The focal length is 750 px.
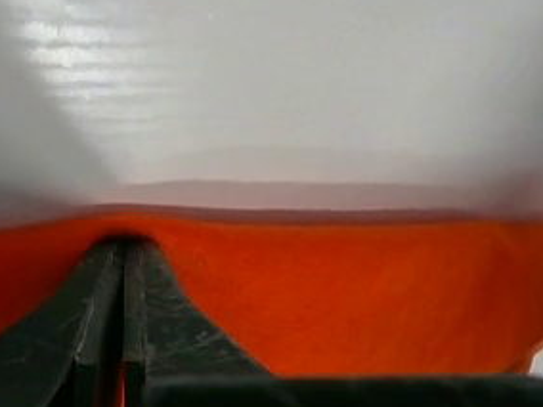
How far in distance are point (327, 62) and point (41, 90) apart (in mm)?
61

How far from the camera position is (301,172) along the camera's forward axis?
172 millimetres

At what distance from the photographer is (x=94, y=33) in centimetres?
11.6

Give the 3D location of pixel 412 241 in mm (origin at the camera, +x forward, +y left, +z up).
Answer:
(194, -34, -9)

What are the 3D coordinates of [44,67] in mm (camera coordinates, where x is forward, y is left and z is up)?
(115, 36, 22)

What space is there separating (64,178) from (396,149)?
0.088 meters

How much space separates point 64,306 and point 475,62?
120mm

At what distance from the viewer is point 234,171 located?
0.158m

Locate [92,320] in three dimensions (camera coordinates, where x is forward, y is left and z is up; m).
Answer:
(0.097, 0.024, -0.015)

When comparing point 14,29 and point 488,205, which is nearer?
point 14,29

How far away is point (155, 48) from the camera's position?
0.125m

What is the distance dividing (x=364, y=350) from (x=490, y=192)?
0.213 ft

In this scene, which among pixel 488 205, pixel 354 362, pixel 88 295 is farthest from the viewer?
pixel 488 205

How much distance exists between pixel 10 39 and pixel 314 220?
3.96 inches

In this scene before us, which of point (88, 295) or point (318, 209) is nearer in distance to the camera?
point (88, 295)

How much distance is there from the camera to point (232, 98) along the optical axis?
14.4 centimetres

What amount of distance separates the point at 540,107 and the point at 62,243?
14.1 centimetres

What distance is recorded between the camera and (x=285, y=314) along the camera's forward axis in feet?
0.588

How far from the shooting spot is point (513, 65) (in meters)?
0.193

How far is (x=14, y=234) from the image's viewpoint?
0.131 m

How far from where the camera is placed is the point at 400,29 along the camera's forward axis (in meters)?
0.159

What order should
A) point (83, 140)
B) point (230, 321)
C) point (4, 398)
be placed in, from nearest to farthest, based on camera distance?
point (4, 398)
point (83, 140)
point (230, 321)
